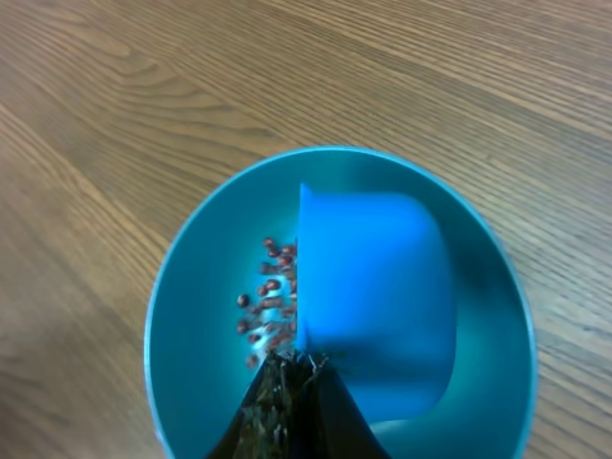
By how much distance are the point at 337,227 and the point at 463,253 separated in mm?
77

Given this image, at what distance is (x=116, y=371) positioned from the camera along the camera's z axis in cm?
32.4

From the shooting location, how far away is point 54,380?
34.5cm

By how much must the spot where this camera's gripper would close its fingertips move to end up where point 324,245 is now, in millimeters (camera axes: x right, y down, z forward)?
(5, -30, 27)

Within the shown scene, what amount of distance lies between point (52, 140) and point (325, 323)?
40.2 centimetres

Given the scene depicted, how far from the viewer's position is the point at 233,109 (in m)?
0.333

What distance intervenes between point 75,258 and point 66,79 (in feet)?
0.616

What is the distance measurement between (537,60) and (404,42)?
8.7 cm

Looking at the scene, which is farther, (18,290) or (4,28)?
(4,28)

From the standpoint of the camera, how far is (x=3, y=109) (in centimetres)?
44.2

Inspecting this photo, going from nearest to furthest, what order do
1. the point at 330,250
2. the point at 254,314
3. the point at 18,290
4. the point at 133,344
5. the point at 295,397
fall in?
the point at 295,397
the point at 330,250
the point at 254,314
the point at 133,344
the point at 18,290

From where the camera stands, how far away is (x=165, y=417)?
0.188 meters

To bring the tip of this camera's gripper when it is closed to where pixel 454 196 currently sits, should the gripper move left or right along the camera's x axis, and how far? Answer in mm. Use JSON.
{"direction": "right", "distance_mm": 56}

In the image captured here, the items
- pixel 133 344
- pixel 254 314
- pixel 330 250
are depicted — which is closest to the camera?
pixel 330 250

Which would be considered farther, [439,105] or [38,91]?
[38,91]

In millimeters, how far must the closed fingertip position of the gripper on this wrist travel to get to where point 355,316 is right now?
25

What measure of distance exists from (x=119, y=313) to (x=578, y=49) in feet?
1.225

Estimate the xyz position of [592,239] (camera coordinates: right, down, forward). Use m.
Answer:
(0.160, 0.005, 0.228)

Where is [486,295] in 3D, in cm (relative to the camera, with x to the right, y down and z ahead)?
(7.6, 2.8, 17.4)

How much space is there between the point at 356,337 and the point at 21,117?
46.7cm

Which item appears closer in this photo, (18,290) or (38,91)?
(18,290)

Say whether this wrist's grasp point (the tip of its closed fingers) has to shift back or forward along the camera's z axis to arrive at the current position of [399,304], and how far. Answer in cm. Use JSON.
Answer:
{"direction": "forward", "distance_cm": 2.0}

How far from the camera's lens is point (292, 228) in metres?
0.234

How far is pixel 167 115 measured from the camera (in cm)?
35.7

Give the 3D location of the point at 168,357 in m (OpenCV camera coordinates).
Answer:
(-0.067, 0.062, 0.202)

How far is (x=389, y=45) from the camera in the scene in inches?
11.62

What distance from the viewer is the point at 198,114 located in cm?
34.5
